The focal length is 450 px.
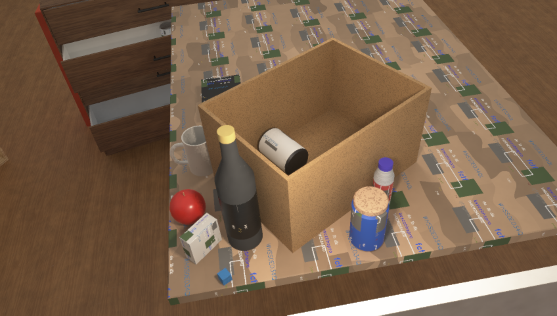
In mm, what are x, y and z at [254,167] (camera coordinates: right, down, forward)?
(-47, 19, 884)

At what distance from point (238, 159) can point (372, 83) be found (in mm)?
443

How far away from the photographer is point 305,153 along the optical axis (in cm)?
107.8

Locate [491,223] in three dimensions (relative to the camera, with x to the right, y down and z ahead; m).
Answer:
(0.455, 0.140, 0.968)

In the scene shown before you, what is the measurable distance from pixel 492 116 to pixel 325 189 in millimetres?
604

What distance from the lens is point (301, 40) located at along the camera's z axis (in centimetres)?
156.7

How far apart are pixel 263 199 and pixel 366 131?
0.821ft

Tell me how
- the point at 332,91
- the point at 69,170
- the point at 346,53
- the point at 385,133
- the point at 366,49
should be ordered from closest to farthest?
1. the point at 385,133
2. the point at 346,53
3. the point at 332,91
4. the point at 366,49
5. the point at 69,170

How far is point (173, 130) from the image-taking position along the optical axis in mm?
1259

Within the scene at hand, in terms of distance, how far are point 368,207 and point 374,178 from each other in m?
0.133

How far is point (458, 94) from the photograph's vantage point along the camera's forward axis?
4.251ft

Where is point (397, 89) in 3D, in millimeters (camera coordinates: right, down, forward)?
(270, -157, 1034)

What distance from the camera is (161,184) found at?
7.591 feet

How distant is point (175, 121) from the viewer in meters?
1.288

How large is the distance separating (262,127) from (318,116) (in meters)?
0.202

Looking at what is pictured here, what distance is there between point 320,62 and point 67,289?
4.855ft

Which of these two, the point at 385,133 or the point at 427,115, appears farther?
the point at 427,115

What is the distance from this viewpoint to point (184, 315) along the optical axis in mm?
1788

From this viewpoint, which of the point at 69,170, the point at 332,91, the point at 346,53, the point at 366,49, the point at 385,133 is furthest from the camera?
the point at 69,170

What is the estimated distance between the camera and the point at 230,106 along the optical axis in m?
1.021

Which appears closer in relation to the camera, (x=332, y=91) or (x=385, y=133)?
(x=385, y=133)

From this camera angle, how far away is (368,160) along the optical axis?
95.0 cm
